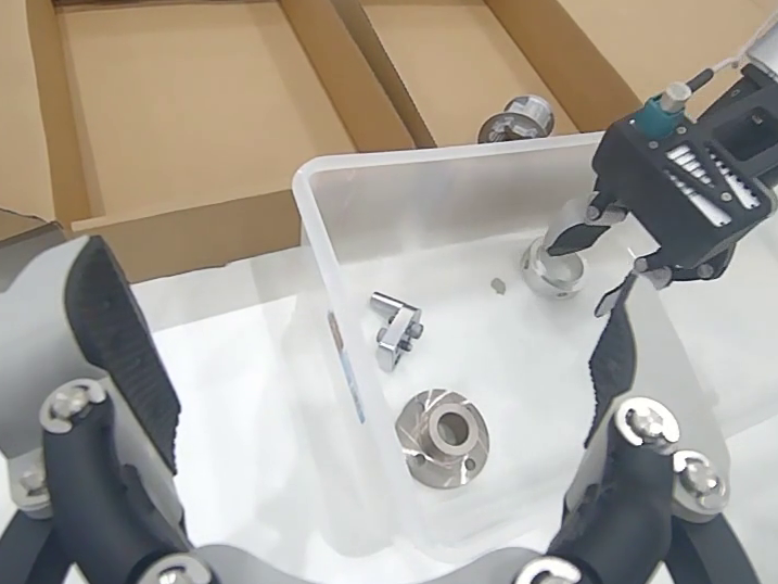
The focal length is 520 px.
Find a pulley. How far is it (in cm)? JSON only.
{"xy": [519, 123], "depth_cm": 41.4}
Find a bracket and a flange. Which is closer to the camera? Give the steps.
Bracket: at (392, 325), depth ≈ 33.5 cm
Flange: at (442, 439), depth ≈ 30.0 cm
Depths: 30.0 < 33.5
Closer to the camera: flange
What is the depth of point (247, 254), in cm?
35.4
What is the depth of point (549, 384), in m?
0.347
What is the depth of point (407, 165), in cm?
31.3
